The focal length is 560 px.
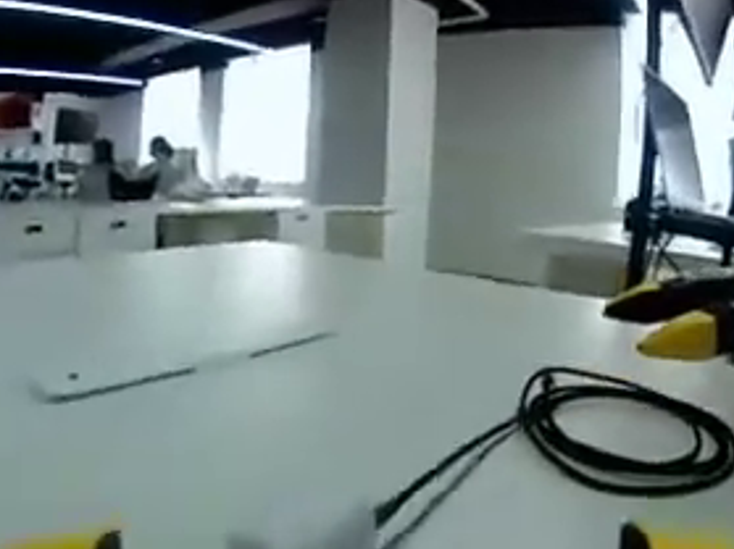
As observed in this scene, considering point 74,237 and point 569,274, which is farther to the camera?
point 569,274

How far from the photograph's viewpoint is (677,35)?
11.279ft

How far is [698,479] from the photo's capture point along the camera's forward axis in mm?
259

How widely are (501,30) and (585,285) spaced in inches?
143.26

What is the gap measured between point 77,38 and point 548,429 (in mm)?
6500

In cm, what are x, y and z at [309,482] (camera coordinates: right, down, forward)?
(-2.9, 10.5, 26.5)

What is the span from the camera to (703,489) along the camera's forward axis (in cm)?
25.0

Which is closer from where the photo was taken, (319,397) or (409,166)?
(319,397)

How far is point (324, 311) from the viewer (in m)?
0.633

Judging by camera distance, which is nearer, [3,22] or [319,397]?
[319,397]

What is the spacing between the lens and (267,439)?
1.006 ft

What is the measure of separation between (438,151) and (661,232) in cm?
467.9

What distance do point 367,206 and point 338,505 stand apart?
13.758ft

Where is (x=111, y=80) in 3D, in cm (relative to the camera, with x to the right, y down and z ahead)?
(-300.0, -229.8, 575.9)

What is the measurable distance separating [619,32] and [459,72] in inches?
65.59

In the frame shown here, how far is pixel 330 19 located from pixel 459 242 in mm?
2454

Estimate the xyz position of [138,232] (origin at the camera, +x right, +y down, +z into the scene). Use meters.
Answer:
(-1.051, -0.195, 2.396)

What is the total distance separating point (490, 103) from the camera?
5.081 metres

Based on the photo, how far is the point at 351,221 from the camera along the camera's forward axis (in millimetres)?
4096

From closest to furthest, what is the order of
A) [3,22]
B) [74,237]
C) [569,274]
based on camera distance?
[74,237] < [569,274] < [3,22]

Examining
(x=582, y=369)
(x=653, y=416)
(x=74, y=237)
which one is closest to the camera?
(x=653, y=416)

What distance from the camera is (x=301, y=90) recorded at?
18.490 feet

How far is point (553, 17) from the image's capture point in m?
4.582
